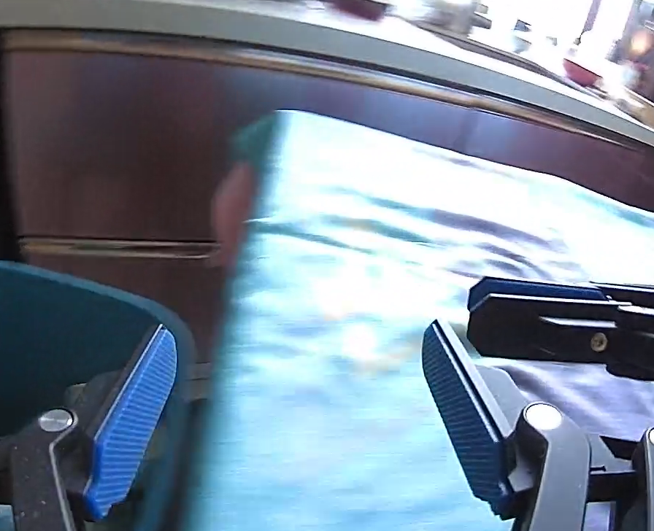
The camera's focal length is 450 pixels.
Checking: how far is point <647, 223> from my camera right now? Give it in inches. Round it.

21 inches

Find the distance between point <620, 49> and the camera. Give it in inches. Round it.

54 inches

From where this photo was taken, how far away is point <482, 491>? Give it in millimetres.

77 millimetres

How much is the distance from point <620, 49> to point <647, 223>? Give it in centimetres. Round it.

136 centimetres

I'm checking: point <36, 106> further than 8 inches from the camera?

yes

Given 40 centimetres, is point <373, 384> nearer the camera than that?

yes

